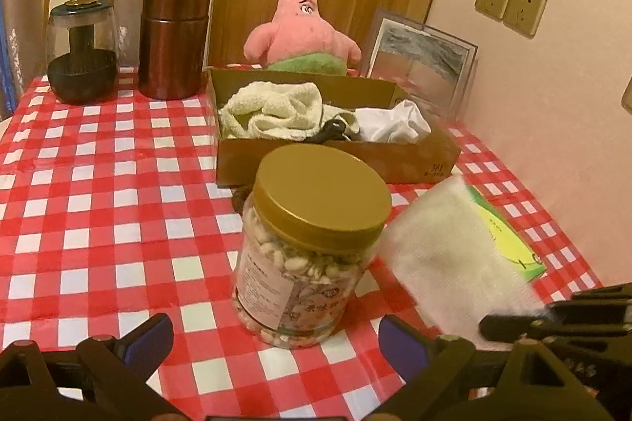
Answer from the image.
The real-world width of the nut jar located at (x=316, y=209) is close to 0.09 metres.
Out of the nut jar located at (x=316, y=209) and the shallow cardboard box located at (x=428, y=160), closest to the camera is the nut jar.
